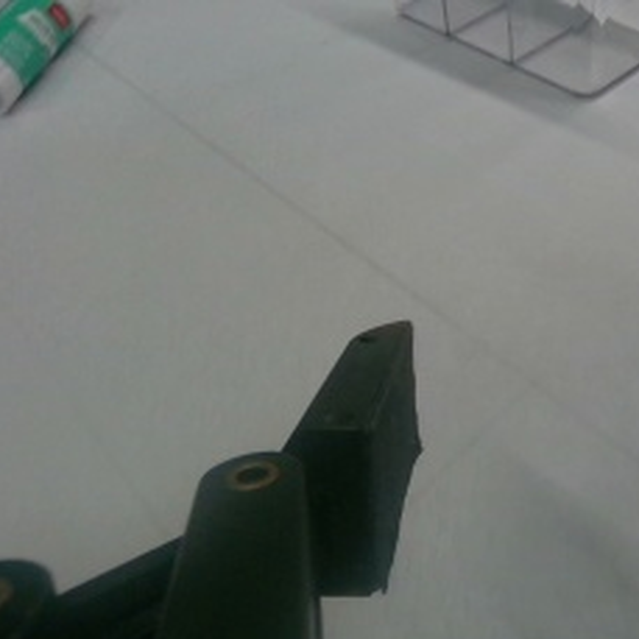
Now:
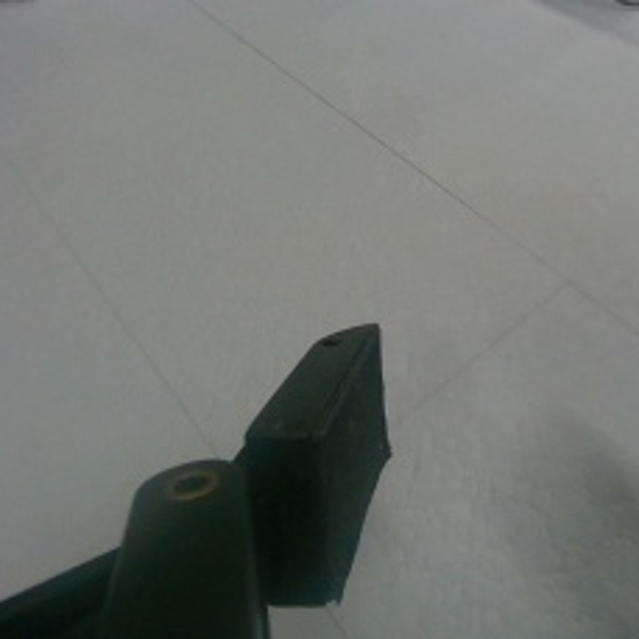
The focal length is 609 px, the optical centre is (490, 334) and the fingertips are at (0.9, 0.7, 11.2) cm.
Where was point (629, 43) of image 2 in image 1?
[581, 134]
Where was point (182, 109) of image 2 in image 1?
[157, 220]
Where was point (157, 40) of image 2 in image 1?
[133, 150]
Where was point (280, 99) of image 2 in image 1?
[251, 206]
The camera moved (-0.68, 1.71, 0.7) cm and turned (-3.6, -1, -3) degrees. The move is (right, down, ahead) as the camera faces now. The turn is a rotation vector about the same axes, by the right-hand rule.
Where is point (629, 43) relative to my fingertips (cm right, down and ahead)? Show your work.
Same point in image 1: (581, 134)
Lens distortion: small
Without the rotation = (581, 134) rotated by (3.6, 1, 3) degrees = (606, 96)
Disparity in y = 96 − 43 = 53 px
Pixels from centre = 96 − 334 = -238 px
Depth = (focal length × move down − pixels from centre × move ahead) / disparity = (609 × 1.71 − (-238) × 0.7) / 53 = (1041.39 − (-166.6)) / 53 = 1207.99 / 53 = 22.8 cm
Right of the camera = (x − centre x) × depth / focal length = (629 − 490) × 22.8 / 609 = 5.2 cm
Down from the camera = (y − centre y) × depth / focal length = (43 − 334) × 22.8 / 609 = -10.9 cm
Offset = (right, down, depth) − fingertips = (5.2, -10.9, 22.8) − (0.9, 0.7, 11.2) = (4.3, -11.6, 11.6) cm
Would closing now pinch that exact spot? no
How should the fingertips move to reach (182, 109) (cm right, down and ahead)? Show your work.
Same point in image 1: (157, 220)
Lens distortion: small
Without the rotation = (157, 220) rotated by (3.6, 1, 3) degrees = (173, 164)
Disparity in y = 164 − 109 = 55 px
Pixels from centre = 164 − 334 = -170 px
Depth = (focal length × move down − pixels from centre × move ahead) / disparity = (609 × 1.71 − (-170) × 0.7) / 55 = (1041.39 − (-119)) / 55 = 1160.39 / 55 = 21.1 cm
Right of the camera ≈ -10.8 cm
Down from the camera ≈ -7.9 cm
Offset = (right, down, depth) − fingertips = (-10.8, -7.9, 21.1) − (0.9, 0.7, 11.2) = (-11.7, -8.6, 9.9) cm
Would closing now pinch that exact spot? no
